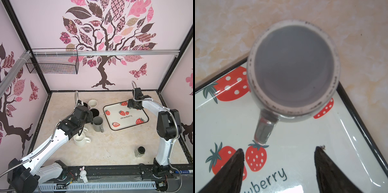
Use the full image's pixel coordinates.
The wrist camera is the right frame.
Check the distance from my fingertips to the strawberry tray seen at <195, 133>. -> about 14.7cm
